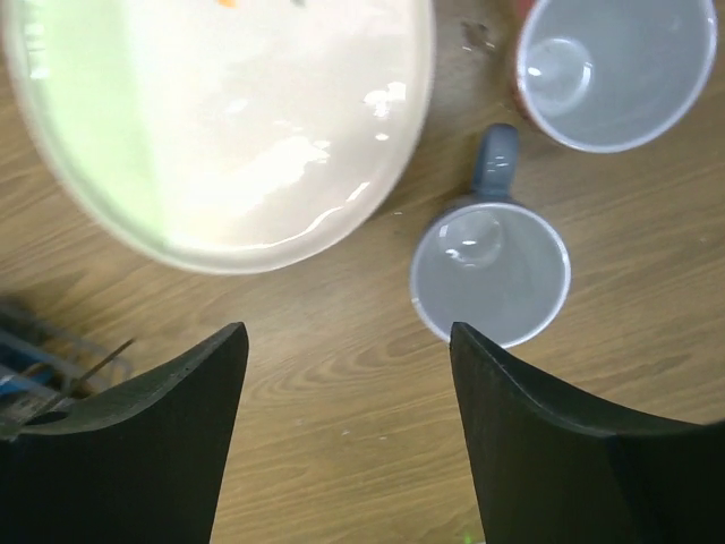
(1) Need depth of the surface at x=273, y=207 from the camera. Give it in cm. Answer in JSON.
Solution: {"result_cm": 22.8}
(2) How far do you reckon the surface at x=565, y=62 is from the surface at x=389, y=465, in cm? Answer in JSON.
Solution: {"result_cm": 29.8}
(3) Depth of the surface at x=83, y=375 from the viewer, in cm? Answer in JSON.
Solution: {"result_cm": 34.5}
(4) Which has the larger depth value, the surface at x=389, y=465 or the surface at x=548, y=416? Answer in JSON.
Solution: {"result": "surface at x=389, y=465"}
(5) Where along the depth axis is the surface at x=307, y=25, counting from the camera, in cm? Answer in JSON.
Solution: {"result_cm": 20.0}
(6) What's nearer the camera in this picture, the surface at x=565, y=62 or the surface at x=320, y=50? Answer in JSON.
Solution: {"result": "surface at x=320, y=50"}
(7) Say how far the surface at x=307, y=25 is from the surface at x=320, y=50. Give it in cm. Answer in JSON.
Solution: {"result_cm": 1.2}
